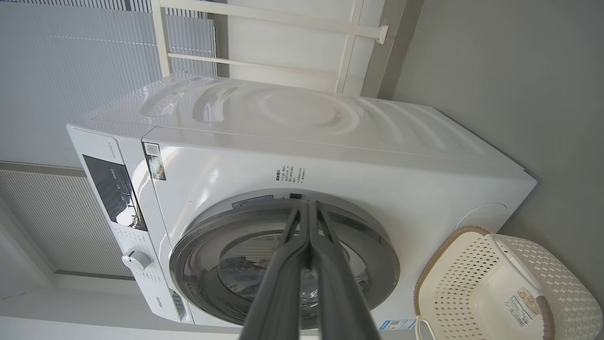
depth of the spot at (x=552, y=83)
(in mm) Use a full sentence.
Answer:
Along the camera's viewing axis, the spot at (x=552, y=83) is 432 millimetres out.
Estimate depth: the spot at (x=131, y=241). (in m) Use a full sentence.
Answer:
In camera coordinates, the spot at (x=131, y=241) has a depth of 0.486 metres.
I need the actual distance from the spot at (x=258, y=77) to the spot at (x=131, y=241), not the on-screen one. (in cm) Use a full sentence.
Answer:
The segment joining the spot at (x=258, y=77) and the spot at (x=131, y=241) has a length of 112.9 centimetres.
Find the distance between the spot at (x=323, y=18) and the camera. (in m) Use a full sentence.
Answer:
The camera is separated from the spot at (x=323, y=18) by 1.083 metres.
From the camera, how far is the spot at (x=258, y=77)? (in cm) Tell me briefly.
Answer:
The spot at (x=258, y=77) is at a depth of 131.5 centimetres.
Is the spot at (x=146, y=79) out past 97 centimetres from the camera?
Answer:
yep
